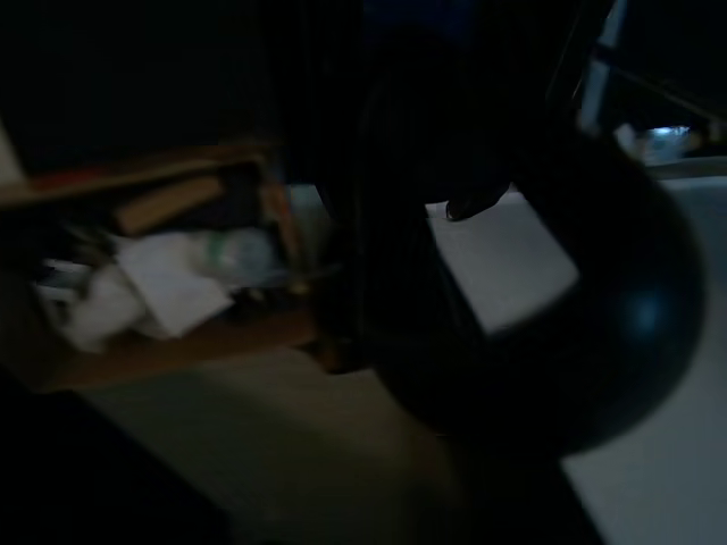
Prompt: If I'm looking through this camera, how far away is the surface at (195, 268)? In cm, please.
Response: About 56.0 cm from the camera.

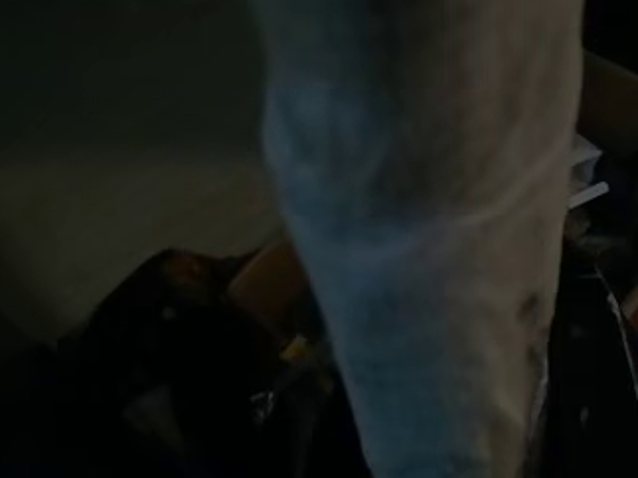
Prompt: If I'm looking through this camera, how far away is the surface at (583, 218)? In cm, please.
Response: About 76.0 cm from the camera.

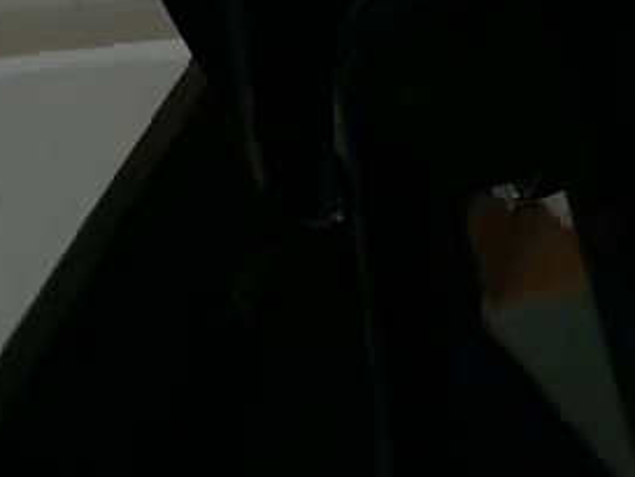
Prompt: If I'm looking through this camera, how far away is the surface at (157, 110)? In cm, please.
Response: About 70.2 cm from the camera.

